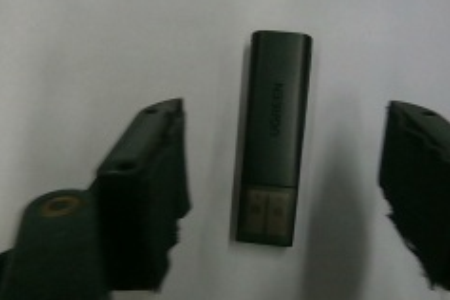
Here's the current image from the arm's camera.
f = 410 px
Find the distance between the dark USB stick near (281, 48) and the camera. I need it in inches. About 4.9 in
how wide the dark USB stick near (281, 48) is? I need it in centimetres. About 1.6 cm
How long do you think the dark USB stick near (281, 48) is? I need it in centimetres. About 6.2 cm
